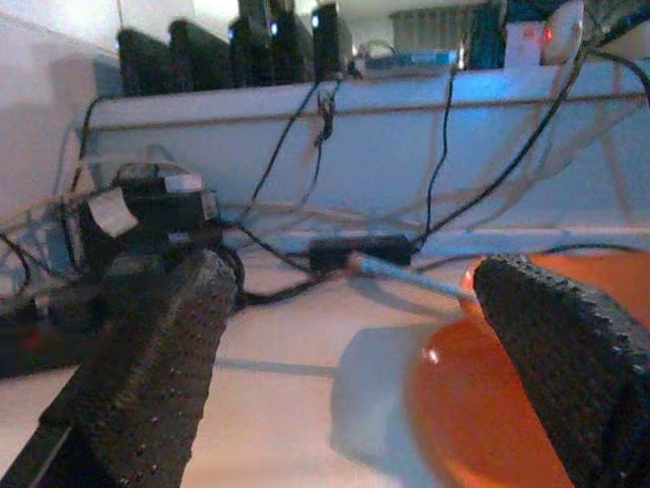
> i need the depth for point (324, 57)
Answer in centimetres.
~56.1 centimetres.
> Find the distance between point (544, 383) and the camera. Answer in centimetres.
~7.5 centimetres.
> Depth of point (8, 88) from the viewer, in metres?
~0.514 metres.
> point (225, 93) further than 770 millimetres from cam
No.
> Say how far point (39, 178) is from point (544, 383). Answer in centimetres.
~66.2 centimetres.
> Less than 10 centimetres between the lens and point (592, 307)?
Yes.
